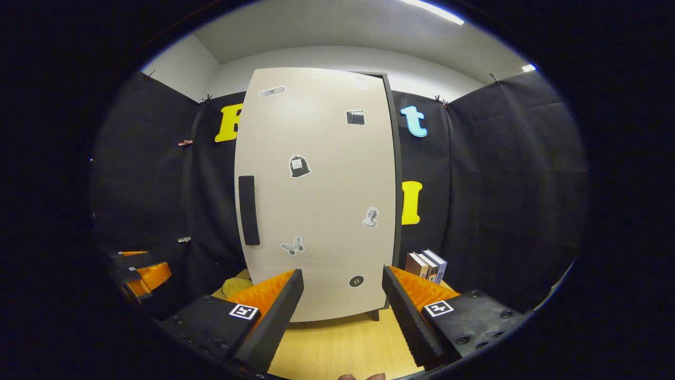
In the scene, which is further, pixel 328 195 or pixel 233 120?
pixel 233 120

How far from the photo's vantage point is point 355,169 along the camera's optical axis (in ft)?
1.14

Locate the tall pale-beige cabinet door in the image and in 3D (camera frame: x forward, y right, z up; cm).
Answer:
[316, 195], at (32.6, -4.4, -0.3)

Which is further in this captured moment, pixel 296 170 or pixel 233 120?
pixel 233 120

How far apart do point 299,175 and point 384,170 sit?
0.19 metres

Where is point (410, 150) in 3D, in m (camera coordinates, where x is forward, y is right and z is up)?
(0.967, 0.449, 0.314)

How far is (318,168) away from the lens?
12.79 inches

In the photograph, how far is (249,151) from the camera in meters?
0.28

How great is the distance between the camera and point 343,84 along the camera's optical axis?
33.1 cm

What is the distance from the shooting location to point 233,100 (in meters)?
0.82

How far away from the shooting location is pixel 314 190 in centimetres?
32.4

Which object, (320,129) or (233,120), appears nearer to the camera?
(320,129)

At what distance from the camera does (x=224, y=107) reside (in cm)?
80.3

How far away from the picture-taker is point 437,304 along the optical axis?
2.46 inches

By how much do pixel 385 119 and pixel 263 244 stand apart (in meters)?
0.42

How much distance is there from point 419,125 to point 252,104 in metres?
1.03

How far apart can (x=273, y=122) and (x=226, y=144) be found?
2.627ft

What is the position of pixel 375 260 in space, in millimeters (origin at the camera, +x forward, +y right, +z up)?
(372, 87, -181)
